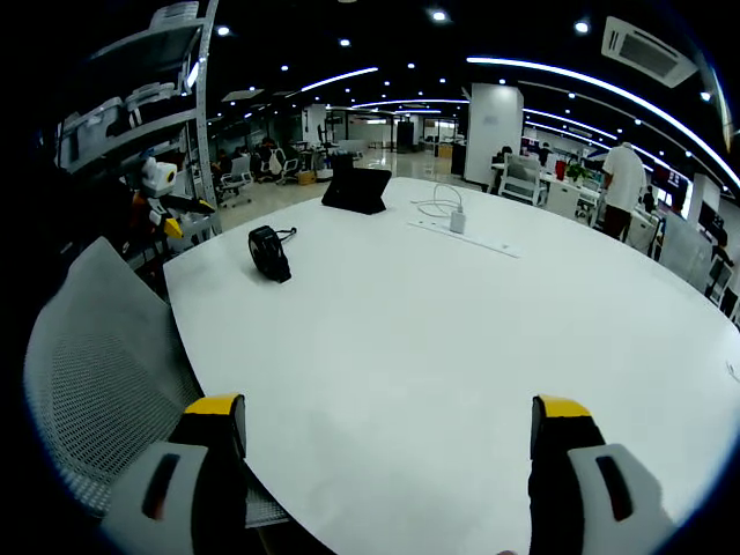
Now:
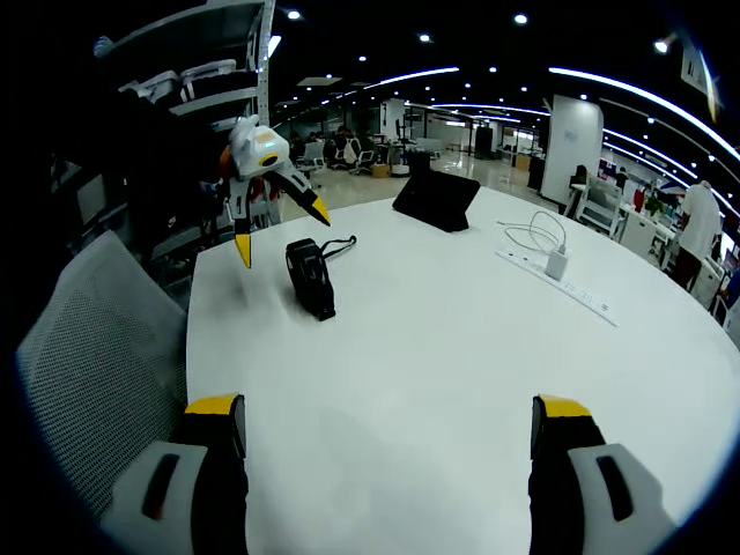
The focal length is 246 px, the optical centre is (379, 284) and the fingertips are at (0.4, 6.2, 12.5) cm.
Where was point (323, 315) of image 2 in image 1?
[282, 278]
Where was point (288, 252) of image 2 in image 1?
[251, 237]
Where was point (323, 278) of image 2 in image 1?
[279, 252]
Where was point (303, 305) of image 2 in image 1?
[266, 276]
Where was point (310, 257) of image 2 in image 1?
[269, 236]
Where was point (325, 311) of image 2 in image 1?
[283, 274]
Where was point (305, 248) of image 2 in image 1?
[263, 231]
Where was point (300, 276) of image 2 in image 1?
[262, 253]
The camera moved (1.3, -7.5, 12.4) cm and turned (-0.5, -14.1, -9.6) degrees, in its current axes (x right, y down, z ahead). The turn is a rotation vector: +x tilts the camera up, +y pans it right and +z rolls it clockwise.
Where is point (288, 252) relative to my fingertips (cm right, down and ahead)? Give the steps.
Match in image 1: (251, 237)
Lens distortion: too large to triangulate
Depth by eye ≈ 31.8 cm
Right of the camera ≈ -12.4 cm
Down from the camera ≈ -4.4 cm
From the fingertips = (right, down, depth) − fingertips = (-12.4, -4.4, 31.8) − (0.4, 6.2, 12.5) = (-12.8, -10.6, 19.3) cm
Between the fingers? no
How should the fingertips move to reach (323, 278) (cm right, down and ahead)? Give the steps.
Match in image 1: (279, 252)
Lens distortion: too large to triangulate
Depth by eye ≈ 31.0 cm
Right of the camera ≈ -7.2 cm
Down from the camera ≈ -0.9 cm
From the fingertips = (right, down, depth) − fingertips = (-7.2, -0.9, 31.0) − (0.4, 6.2, 12.5) = (-7.6, -7.1, 18.5) cm
Between the fingers? no
